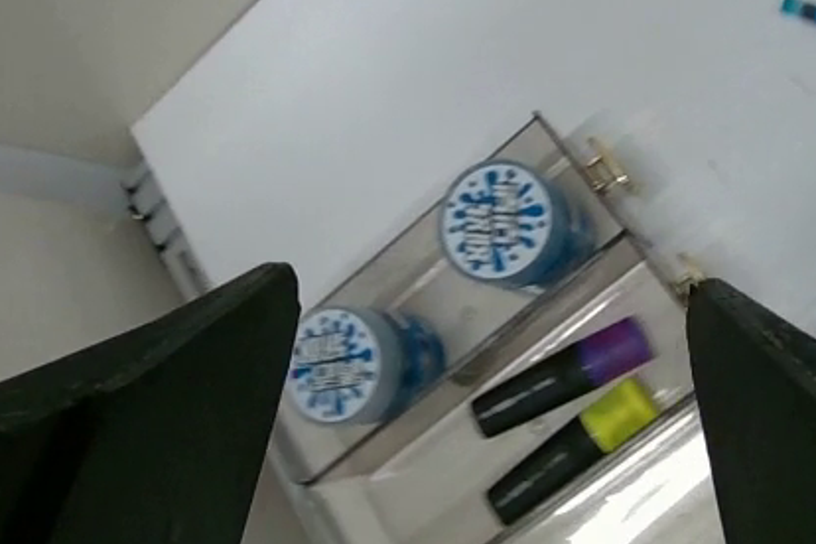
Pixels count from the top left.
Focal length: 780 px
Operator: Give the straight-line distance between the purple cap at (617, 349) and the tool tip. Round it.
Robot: 27 centimetres
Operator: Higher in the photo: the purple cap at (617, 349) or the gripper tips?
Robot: the gripper tips
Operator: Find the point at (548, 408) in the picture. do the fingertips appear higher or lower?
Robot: higher
